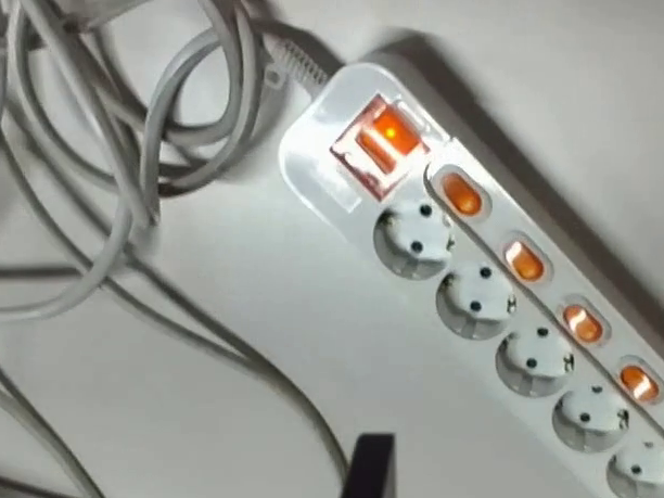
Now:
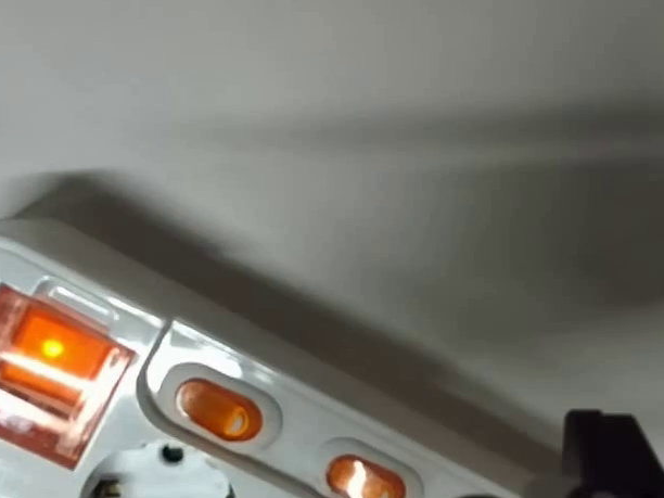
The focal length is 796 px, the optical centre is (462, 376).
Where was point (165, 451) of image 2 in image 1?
[422, 207]
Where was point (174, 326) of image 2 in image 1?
[453, 142]
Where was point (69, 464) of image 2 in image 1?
[379, 198]
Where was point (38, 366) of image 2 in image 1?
[381, 140]
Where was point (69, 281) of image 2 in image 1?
[410, 102]
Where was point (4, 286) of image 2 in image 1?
[379, 95]
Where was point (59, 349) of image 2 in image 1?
[393, 134]
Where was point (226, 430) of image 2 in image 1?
[461, 206]
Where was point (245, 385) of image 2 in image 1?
[478, 186]
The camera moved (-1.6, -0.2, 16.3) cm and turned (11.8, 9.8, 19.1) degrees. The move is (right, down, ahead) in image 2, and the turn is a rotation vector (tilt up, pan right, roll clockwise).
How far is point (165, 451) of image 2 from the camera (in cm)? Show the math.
Match in image 1: (422, 207)
Lens distortion: small
Corrected for the turn = (422, 207) rotated by (-11.8, -9.8, -19.1) degrees = (260, 414)
Shift in x = 260 - 165 = 95 px
Pixels from centre = 260 - 462 = -202 px
Depth = (focal length · move right - pixels from centre · move ahead) / shift = (796 · (-1.6) - (-202) · 16.3) / 95 = (-1273.6 - (-3292.6)) / 95 = 2019 / 95 = 21.3 cm
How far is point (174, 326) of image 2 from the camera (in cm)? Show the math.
Match in image 1: (453, 142)
Lens distortion: small
Corrected for the turn = (453, 142) rotated by (-11.8, -9.8, -19.1) degrees = (271, 344)
Shift in x = 271 - 174 = 97 px
Pixels from centre = 271 - 462 = -191 px
Depth = (focal length · move right - pixels from centre · move ahead) / shift = (796 · (-1.6) - (-191) · 16.3) / 97 = (-1273.6 - (-3113.3)) / 97 = 1839.7 / 97 = 19.0 cm
